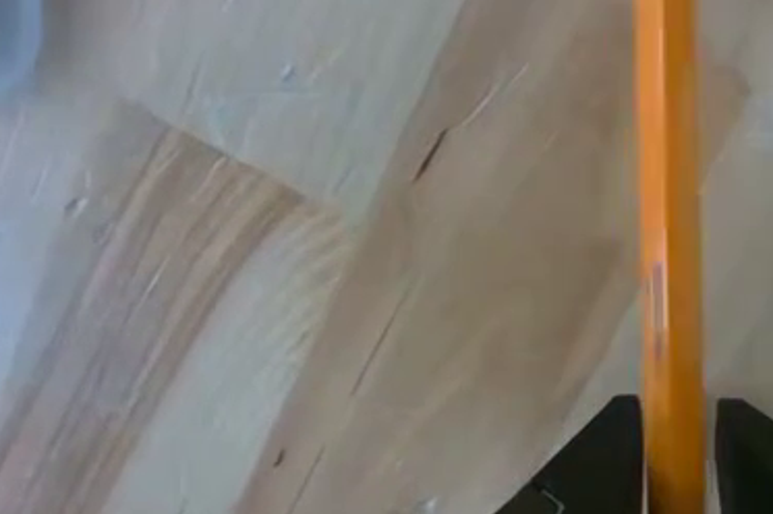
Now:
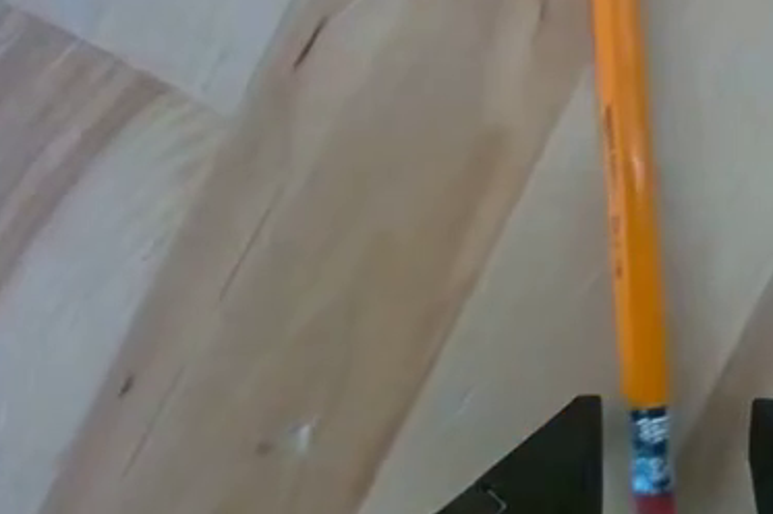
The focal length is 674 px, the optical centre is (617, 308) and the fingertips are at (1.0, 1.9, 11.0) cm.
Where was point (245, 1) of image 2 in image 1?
[370, 115]
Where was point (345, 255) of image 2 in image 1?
[464, 355]
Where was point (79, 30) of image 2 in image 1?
[226, 146]
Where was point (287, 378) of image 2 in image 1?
[414, 459]
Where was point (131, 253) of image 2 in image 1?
[278, 349]
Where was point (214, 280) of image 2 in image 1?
[349, 373]
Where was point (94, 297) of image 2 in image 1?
[249, 384]
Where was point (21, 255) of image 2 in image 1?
[188, 350]
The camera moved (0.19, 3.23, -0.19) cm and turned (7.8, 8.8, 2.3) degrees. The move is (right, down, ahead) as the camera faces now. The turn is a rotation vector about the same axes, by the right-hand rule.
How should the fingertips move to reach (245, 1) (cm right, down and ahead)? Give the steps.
Match in image 1: (370, 115)
Lens distortion: small
Corrected for the turn = (370, 115) rotated by (-7.8, -8.8, -2.3) degrees = (248, 214)
Shift in y = 214 - 1 = 213 px
Pixels from centre = 214 - 308 = -94 px
Depth = (focal length · move down - pixels from centre · move ahead) / shift = (674 · 3.23 - (-94) · (-0.19)) / 213 = (2177.02 - 17.86) / 213 = 2159.16 / 213 = 10.1 cm
Right of the camera = (x - centre x) · depth / focal length = (245 - 617) · 10.1 / 674 = -5.6 cm
Down from the camera = (y - centre y) · depth / focal length = (1 - 308) · 10.1 / 674 = -4.6 cm
From the fingertips = (right, down, depth) - fingertips = (-5.6, -4.6, 10.1) - (1.0, 1.9, 11.0) = (-6.6, -6.5, -0.9) cm
Is that point where the fingertips would close? no
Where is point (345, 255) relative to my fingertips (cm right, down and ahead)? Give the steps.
Match in image 1: (464, 355)
Lens distortion: small
Corrected for the turn = (464, 355) rotated by (-7.8, -8.8, -2.3) degrees = (350, 462)
Shift in y = 462 - 255 = 207 px
Pixels from centre = 462 - 308 = 154 px
Depth = (focal length · move down - pixels from centre · move ahead) / shift = (674 · 3.23 - 154 · (-0.19)) / 207 = (2177.02 - (-29.26)) / 207 = 2206.28 / 207 = 10.7 cm
Right of the camera = (x - centre x) · depth / focal length = (345 - 617) · 10.7 / 674 = -4.3 cm
Down from the camera = (y - centre y) · depth / focal length = (255 - 308) · 10.7 / 674 = -0.8 cm
From the fingertips = (right, down, depth) - fingertips = (-4.3, -0.8, 10.7) - (1.0, 1.9, 11.0) = (-5.3, -2.7, -0.3) cm
Is that point where the fingertips would close? no
